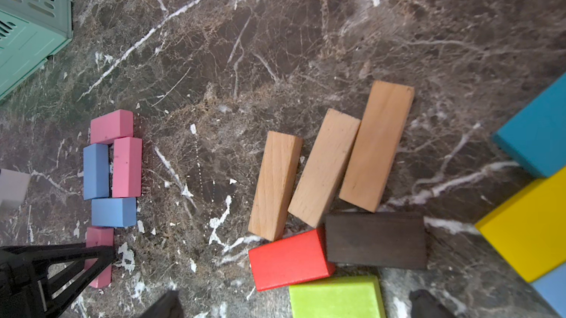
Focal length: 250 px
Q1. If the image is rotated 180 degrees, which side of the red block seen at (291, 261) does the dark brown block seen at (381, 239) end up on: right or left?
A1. left

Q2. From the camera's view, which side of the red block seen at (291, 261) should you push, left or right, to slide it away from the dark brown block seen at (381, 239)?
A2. right

